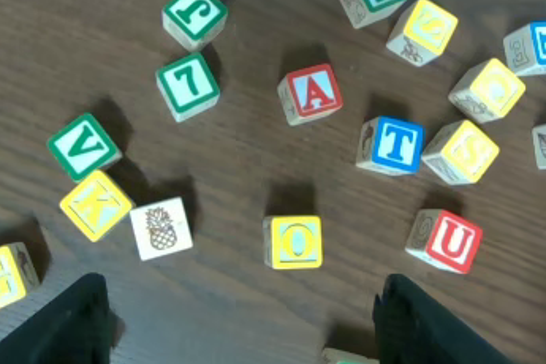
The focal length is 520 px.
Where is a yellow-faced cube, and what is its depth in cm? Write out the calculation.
Pixel: (97, 206)
Edges: (76, 224), (116, 187)
Apparent span = √((116 - 76)² + (224 - 187)²) = 54 px
Actual span ≈ 3.0 cm
Depth = focal length · actual span / apparent span = 520 · 3.0 / 54 = 28.9 cm
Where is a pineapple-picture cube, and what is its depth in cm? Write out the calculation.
Pixel: (160, 223)
Edges: (135, 235), (187, 221)
Apparent span = √((187 - 135)² + (235 - 221)²) = 54 px
Actual span ≈ 3.0 cm
Depth = focal length · actual span / apparent span = 520 · 3.0 / 54 = 28.9 cm
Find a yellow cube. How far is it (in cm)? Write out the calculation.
Pixel: (486, 92)
Edges: (467, 113), (508, 71)
Apparent span = √((508 - 467)² + (113 - 71)²) = 59 px
Actual span ≈ 3.7 cm
Depth = focal length · actual span / apparent span = 520 · 3.7 / 59 = 32.6 cm
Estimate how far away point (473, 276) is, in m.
0.34
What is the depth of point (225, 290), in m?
0.32
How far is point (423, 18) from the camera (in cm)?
33.6
